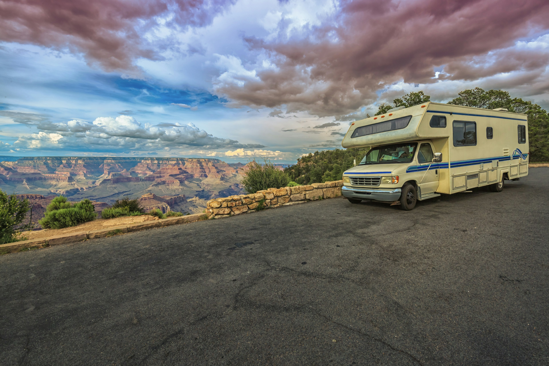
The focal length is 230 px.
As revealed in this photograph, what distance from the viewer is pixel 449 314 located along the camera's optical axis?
242 centimetres

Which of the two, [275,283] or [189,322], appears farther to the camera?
[275,283]

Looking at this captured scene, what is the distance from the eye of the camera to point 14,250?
16.3 feet

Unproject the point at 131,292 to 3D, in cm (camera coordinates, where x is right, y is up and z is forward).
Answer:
(-194, -148, 314)

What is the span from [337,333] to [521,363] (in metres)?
1.41

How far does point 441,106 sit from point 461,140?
1.50 m

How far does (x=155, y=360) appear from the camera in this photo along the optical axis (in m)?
1.98

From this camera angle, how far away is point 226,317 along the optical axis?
8.18ft

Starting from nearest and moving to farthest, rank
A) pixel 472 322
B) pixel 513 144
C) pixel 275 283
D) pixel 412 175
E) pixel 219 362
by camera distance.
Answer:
pixel 219 362, pixel 472 322, pixel 275 283, pixel 412 175, pixel 513 144

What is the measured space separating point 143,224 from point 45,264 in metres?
2.24

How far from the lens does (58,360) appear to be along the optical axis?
206 centimetres

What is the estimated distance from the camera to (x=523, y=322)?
226 cm

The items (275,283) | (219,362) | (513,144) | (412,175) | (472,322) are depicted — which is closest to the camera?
(219,362)

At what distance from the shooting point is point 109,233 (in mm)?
5918

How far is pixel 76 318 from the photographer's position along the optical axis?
264 cm

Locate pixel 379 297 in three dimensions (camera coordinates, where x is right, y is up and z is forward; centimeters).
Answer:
(124, -136, 274)

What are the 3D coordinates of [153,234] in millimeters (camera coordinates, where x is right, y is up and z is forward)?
(-3052, -1303, 5867)

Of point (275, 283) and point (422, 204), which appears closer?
point (275, 283)

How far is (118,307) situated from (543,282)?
5.30 metres

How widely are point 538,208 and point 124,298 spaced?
994 centimetres

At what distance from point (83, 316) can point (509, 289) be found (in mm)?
5061

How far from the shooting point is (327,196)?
10109 mm

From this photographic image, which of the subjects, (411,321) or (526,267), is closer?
(411,321)
